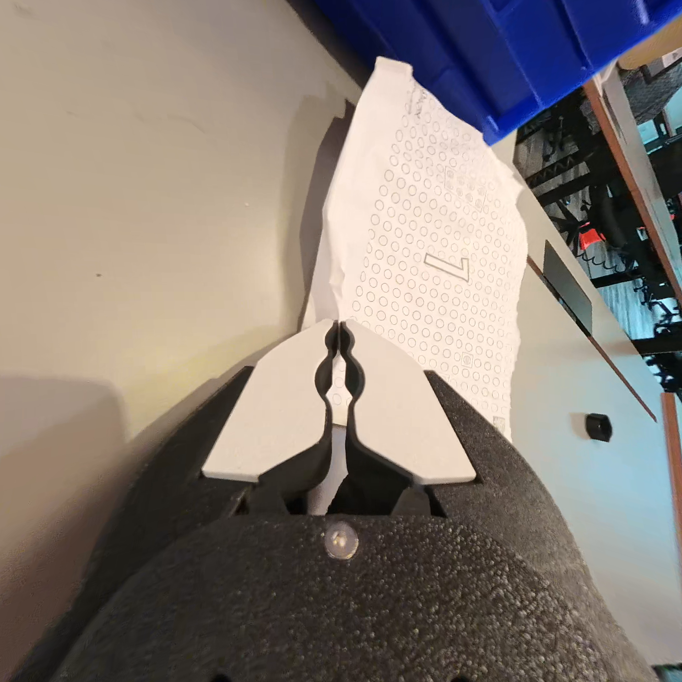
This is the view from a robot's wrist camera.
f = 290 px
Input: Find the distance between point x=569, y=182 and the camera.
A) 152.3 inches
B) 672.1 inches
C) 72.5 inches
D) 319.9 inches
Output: C
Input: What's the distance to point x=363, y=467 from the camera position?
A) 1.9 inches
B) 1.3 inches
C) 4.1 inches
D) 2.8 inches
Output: D
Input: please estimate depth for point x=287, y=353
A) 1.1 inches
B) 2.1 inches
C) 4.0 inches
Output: C
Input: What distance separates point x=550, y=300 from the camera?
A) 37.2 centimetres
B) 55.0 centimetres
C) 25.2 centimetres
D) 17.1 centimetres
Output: B
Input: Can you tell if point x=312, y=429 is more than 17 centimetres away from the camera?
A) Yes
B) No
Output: B
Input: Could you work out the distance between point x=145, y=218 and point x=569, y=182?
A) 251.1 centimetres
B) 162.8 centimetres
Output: A
